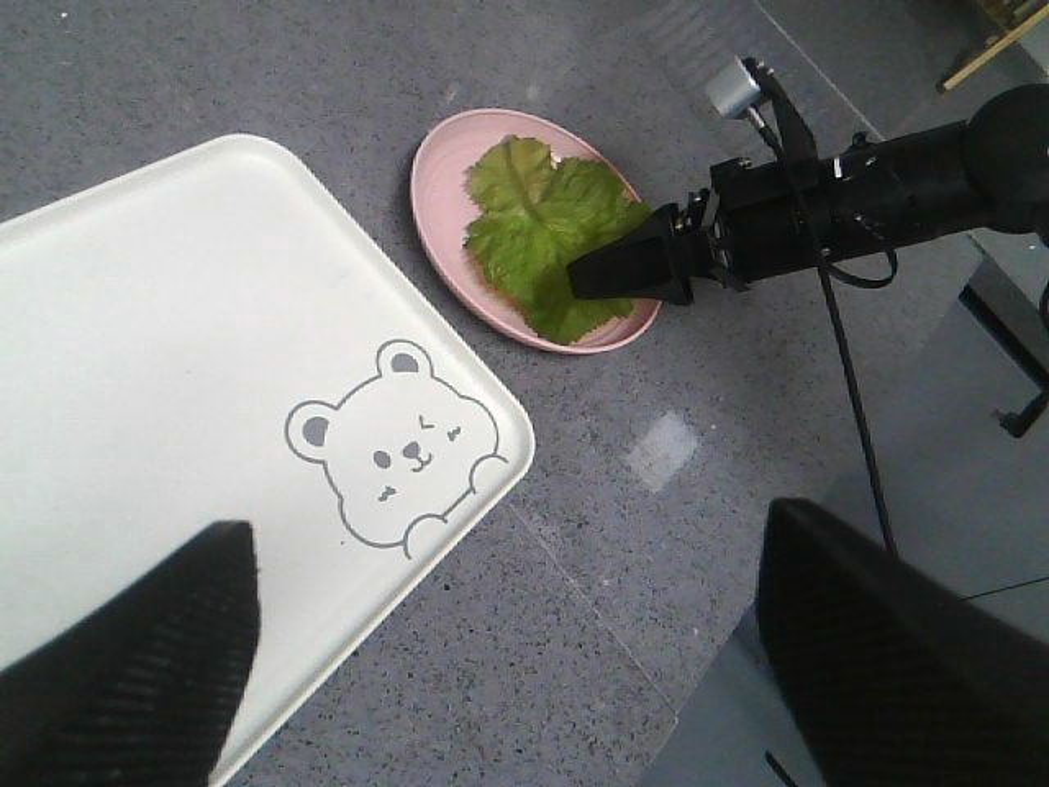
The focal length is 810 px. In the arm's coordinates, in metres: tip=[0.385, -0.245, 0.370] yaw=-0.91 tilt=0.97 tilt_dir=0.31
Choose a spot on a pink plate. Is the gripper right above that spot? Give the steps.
Pink plate: at (443, 205)
Where the gripper would land: (176, 730)
Gap right in the image ≈ 0.105 m
Gap up in the image ≈ 0.321 m
Image right, in the arm's axes = (cos(yaw), sin(yaw)) = (cos(-0.91), sin(-0.91)) = (0.614, -0.790)
Image up, in the arm's axes = (-sin(yaw), cos(yaw)) = (0.790, 0.614)
Move = gap right × image right + gap up × image up = 0.105 × (0.614, -0.790) + 0.321 × (0.790, 0.614) = (0.318, 0.114) m
New position = tip + move = (0.385, -0.245) + (0.318, 0.114) = (0.703, -0.131) m
Distance to move = √(0.318² + 0.114²) = 0.338 m
Lined up (within 0.02 m)? 0.338 ≥ 0.02, so no
